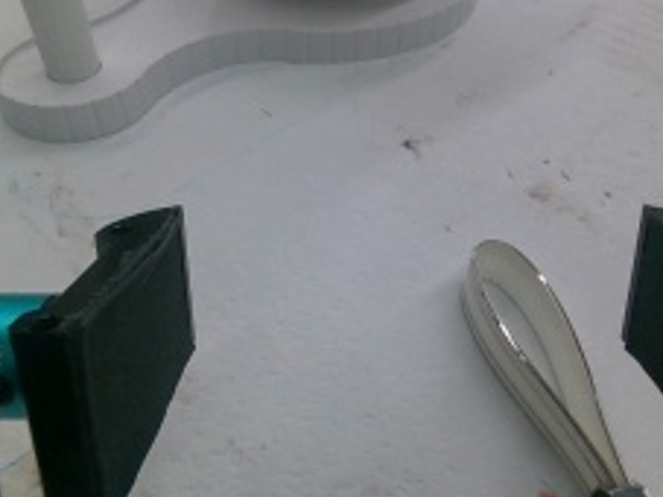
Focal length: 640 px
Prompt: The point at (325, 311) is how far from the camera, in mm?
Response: Roughly 189 millimetres.

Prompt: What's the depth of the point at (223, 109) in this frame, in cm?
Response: 25 centimetres, roughly.

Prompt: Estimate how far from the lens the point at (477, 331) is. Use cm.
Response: I'd say 18 centimetres.

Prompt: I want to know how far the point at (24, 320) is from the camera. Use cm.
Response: Maybe 7 centimetres.

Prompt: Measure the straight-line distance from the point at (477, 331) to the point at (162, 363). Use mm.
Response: That's roughly 110 millimetres.

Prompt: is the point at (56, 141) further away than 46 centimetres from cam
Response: Nope.

